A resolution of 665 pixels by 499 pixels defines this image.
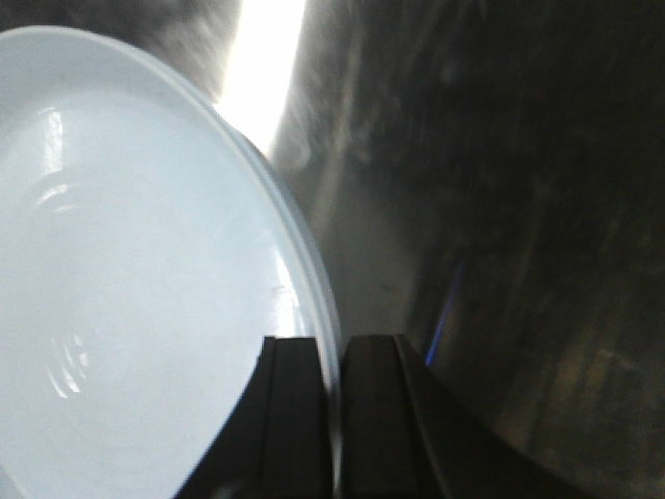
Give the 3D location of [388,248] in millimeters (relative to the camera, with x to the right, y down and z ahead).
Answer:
(21, 6, 199)

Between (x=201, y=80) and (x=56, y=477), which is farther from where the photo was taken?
(x=201, y=80)

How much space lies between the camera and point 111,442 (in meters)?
0.17

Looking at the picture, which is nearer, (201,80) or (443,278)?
(443,278)

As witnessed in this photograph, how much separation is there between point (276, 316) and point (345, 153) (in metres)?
0.09

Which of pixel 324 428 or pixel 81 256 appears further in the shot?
pixel 81 256

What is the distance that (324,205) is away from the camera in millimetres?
208

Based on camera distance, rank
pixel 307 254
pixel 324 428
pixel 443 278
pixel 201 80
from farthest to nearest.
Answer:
1. pixel 201 80
2. pixel 443 278
3. pixel 307 254
4. pixel 324 428

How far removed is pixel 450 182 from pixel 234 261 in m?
0.09

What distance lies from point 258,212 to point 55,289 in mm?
82

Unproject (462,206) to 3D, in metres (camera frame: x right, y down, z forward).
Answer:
(0.049, -0.010, 0.194)

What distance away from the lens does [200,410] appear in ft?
0.52

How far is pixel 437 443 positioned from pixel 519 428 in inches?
4.73

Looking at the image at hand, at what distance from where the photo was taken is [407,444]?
0.264 feet

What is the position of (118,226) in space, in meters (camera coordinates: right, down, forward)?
(-0.068, -0.002, 0.166)

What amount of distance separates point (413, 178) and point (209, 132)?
8.7 centimetres

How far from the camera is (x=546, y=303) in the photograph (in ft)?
0.60

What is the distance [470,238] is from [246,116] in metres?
0.11

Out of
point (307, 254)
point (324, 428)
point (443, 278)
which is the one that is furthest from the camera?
point (443, 278)

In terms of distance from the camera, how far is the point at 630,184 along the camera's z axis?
0.18m

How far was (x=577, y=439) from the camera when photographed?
0.18 metres

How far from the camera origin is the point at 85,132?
16.5cm

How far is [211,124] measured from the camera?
5.33 inches
